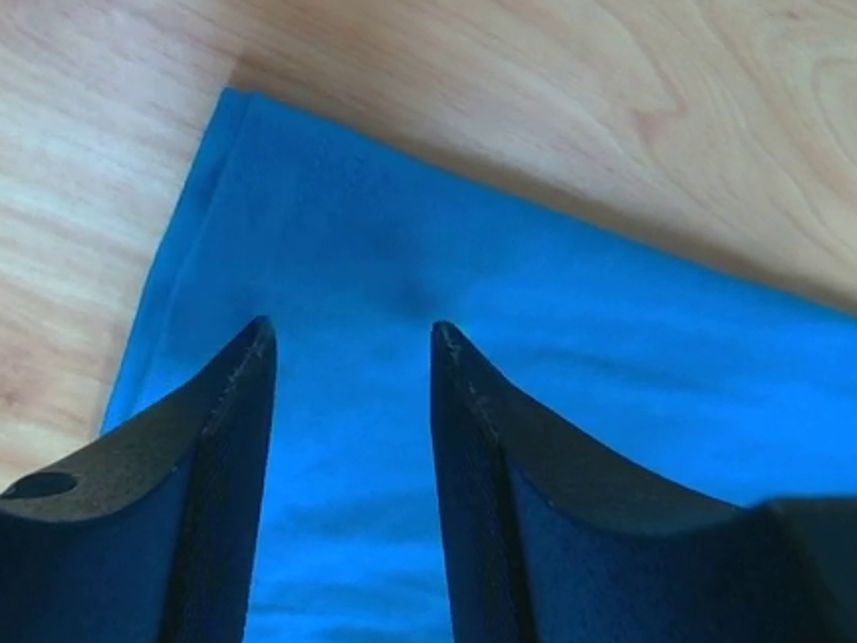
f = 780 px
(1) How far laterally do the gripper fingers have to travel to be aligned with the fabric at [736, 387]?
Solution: It comes to 0.085 m right.
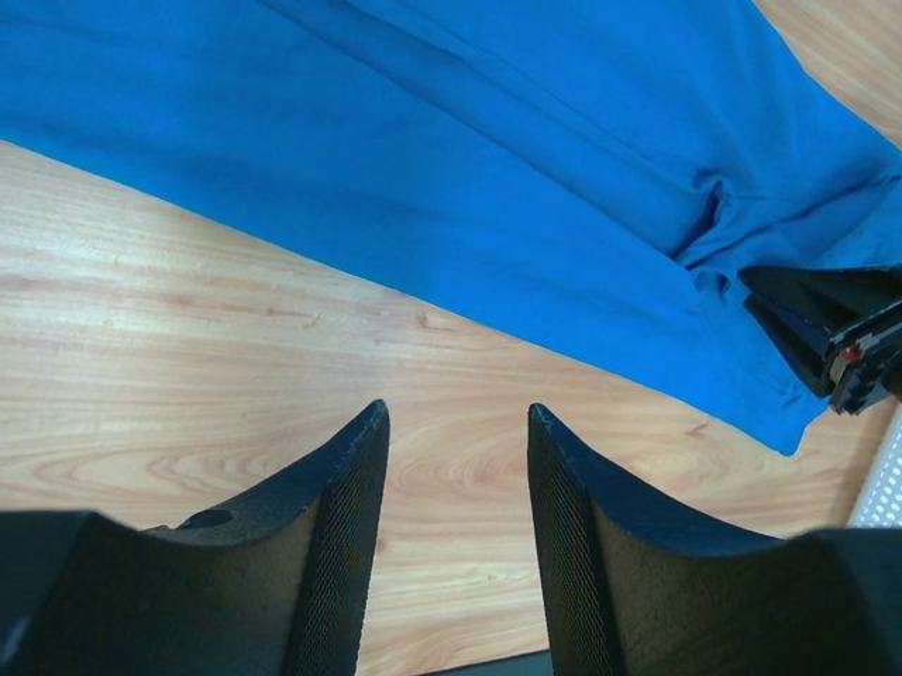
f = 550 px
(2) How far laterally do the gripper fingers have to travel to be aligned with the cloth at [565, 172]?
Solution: It comes to 0.056 m right.
